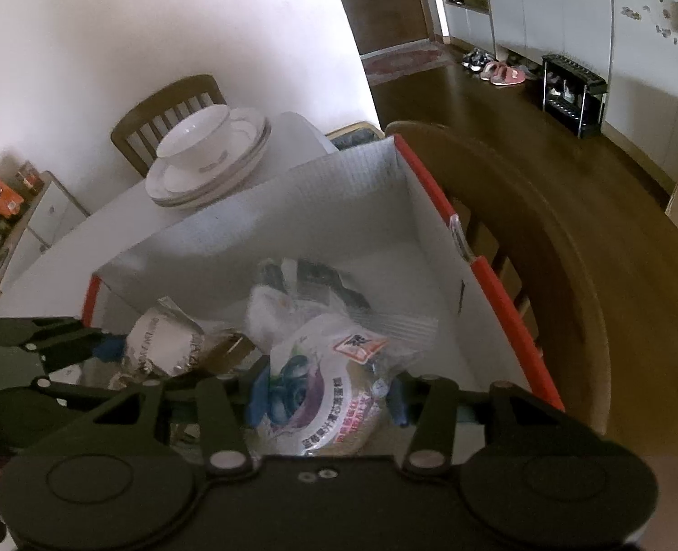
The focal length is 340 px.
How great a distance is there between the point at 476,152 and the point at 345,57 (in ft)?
3.355

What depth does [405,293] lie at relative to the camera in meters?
0.267

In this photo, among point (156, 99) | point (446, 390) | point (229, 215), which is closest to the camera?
point (446, 390)

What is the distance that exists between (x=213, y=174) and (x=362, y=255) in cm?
25.0

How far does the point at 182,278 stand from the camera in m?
0.272

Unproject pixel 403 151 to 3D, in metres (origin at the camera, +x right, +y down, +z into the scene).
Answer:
(0.042, -0.081, 0.207)

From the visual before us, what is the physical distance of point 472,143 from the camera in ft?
0.984

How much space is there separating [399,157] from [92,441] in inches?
8.77

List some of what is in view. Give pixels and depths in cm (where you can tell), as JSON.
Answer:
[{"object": "silver packet", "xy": [164, 346], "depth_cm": 18.2}, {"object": "box", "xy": [336, 201], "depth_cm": 24.9}, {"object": "clear-wrapped blueberry snack pack", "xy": [331, 396]}]

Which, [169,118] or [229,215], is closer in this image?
[229,215]

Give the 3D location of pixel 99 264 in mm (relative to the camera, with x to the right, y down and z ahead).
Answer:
(-390, -20, 450)

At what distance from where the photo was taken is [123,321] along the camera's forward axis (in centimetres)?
26.1

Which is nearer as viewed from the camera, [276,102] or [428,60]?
[276,102]

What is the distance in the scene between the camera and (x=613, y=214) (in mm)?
1042

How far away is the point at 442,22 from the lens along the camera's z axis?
84.01 inches

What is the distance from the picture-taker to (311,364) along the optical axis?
0.119 metres

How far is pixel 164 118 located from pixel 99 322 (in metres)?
1.061

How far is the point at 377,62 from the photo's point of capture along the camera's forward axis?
231.1 centimetres
